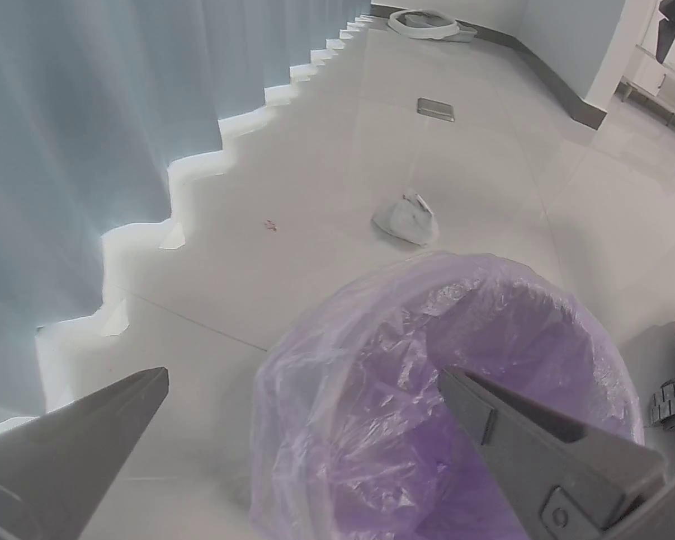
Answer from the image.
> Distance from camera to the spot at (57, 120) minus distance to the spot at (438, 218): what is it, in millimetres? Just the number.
-318
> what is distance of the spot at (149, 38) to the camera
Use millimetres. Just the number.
322
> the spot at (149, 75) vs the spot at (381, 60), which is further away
spot at (381, 60)
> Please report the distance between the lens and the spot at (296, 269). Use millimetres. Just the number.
485
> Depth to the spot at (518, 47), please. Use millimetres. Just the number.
1501
